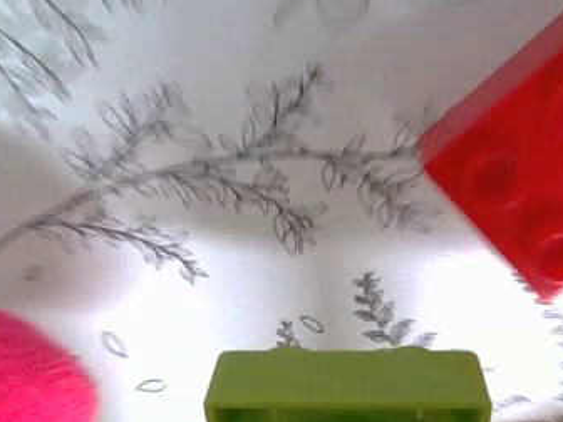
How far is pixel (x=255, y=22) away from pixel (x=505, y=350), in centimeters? 7.9 cm
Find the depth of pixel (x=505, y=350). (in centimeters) 12.7 cm
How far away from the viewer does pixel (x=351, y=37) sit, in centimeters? 11.2 cm
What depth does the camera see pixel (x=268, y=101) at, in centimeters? 11.8 cm
